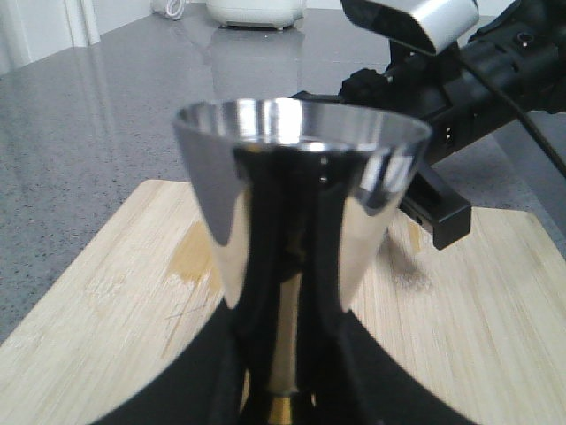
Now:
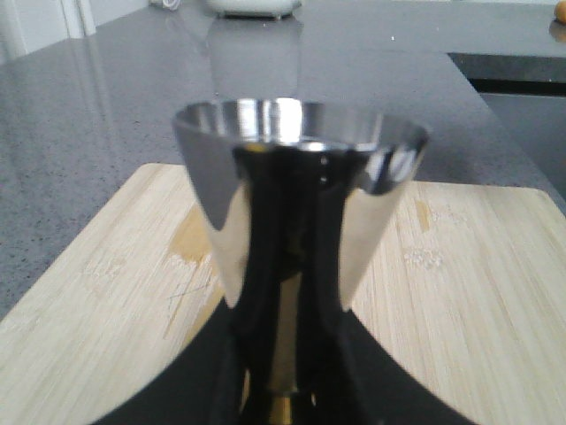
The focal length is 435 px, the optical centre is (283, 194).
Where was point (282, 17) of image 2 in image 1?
[283, 28]
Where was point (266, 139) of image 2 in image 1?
moved
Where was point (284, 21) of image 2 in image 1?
[285, 33]
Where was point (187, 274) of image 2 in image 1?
[185, 294]
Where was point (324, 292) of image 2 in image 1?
on the gripper
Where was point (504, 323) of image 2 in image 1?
[488, 347]
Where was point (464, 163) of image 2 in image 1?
[457, 182]
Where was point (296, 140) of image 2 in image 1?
moved
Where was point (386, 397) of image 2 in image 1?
on the gripper
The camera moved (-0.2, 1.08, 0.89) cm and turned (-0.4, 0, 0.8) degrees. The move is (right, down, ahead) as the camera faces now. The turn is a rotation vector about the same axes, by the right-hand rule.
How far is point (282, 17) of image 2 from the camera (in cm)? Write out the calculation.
Match in image 1: (283, 28)
Lens distortion: small
Without the rotation = (283, 28) rotated by (0.4, 0, -0.8) degrees = (281, 25)
Disparity in y = 25 - 17 = 8 px, too small to triangulate
Estimated depth ≈ 92.6 cm
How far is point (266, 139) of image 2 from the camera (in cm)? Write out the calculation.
Match in image 1: it moved, so can't triangulate
Estimated depth ≈ 10.1 cm
